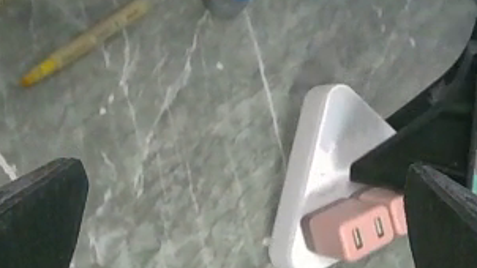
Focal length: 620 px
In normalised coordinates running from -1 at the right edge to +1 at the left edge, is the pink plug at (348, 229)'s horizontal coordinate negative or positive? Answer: negative
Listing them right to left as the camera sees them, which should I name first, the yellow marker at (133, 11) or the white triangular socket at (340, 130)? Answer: the white triangular socket
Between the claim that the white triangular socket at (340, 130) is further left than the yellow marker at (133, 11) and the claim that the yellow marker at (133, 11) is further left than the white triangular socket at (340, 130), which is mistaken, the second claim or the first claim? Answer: the first claim
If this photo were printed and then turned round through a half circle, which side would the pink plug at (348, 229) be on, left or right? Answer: left
